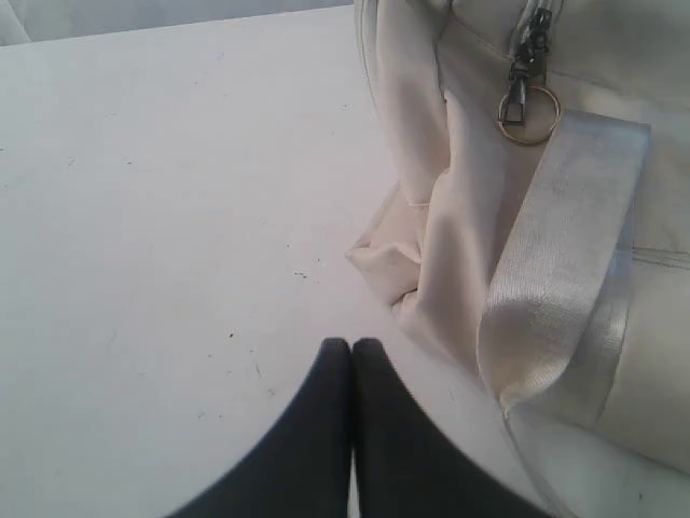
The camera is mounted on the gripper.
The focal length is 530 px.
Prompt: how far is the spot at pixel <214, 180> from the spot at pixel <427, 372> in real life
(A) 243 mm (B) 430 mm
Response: (A)

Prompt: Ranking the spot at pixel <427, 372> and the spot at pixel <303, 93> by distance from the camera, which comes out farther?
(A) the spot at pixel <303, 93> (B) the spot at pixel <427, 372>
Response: (A)

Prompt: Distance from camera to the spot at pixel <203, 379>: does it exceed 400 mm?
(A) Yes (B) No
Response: (B)

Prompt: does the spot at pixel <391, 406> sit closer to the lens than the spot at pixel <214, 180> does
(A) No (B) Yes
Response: (B)

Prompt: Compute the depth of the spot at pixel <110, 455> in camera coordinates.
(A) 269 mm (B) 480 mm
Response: (A)

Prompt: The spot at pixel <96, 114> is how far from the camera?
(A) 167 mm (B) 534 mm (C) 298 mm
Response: (B)

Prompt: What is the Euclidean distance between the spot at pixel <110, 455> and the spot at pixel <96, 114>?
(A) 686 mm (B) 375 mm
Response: (B)

